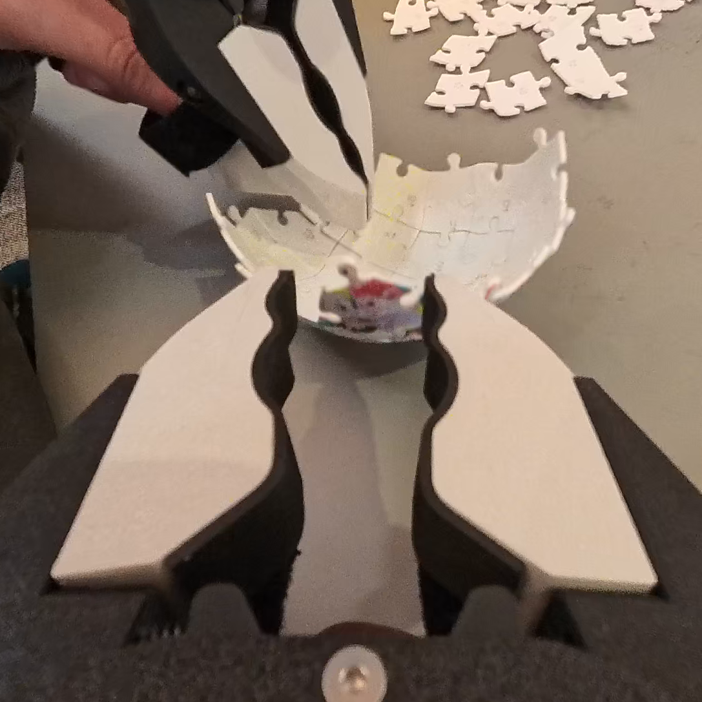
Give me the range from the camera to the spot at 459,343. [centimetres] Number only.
10.0
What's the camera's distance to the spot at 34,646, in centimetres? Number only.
5.8
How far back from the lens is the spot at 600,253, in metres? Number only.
0.232
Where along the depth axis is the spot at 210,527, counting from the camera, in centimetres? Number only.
6.8
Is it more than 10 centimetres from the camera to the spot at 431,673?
no
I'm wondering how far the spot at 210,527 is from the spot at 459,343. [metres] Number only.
0.055
